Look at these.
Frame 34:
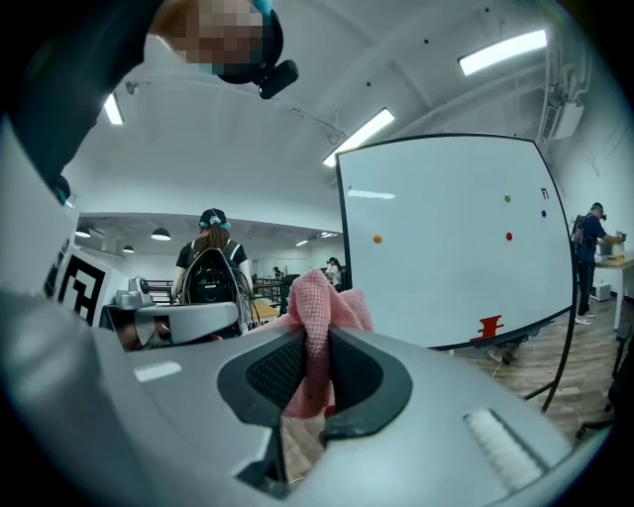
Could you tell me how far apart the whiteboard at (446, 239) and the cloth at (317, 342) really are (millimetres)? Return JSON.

{"value_mm": 613}

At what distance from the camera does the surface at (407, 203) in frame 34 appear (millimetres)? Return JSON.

{"value_mm": 532}

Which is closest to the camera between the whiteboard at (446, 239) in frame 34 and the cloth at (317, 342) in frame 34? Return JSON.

{"value": "cloth"}

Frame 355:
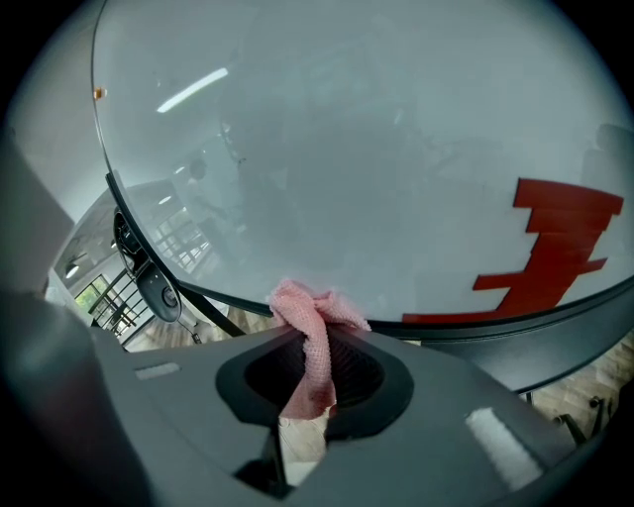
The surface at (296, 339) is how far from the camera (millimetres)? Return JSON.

{"value_mm": 86}

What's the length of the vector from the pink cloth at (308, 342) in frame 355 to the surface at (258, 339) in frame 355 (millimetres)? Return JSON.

{"value_mm": 35}

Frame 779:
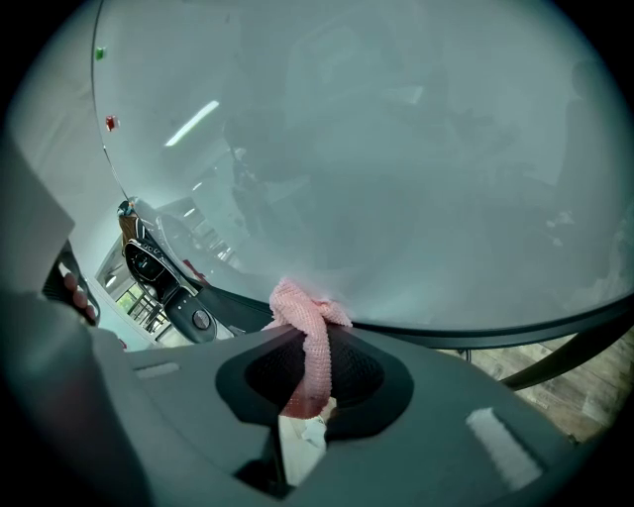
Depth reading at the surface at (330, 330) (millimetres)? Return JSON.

{"value_mm": 98}

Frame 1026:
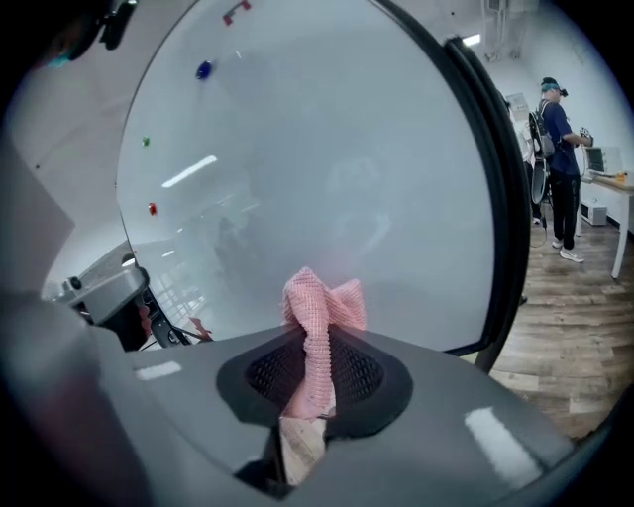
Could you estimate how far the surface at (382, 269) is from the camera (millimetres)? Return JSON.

{"value_mm": 132}

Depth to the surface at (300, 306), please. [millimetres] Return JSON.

{"value_mm": 103}

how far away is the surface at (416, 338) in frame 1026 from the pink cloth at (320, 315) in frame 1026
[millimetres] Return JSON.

{"value_mm": 141}

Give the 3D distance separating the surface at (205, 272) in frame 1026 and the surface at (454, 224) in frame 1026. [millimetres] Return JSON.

{"value_mm": 353}

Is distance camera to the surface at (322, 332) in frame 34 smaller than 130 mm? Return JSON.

{"value": true}

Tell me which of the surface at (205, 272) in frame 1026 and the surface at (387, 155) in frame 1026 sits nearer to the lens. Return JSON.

{"value": "surface at (387, 155) in frame 1026"}

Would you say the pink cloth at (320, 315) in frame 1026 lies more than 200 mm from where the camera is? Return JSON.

{"value": false}

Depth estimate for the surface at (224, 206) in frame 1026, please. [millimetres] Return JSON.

{"value_mm": 164}

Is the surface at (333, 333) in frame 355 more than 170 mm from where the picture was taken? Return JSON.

{"value": false}

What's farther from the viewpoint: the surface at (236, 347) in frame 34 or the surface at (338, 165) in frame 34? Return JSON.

{"value": "surface at (338, 165) in frame 34"}

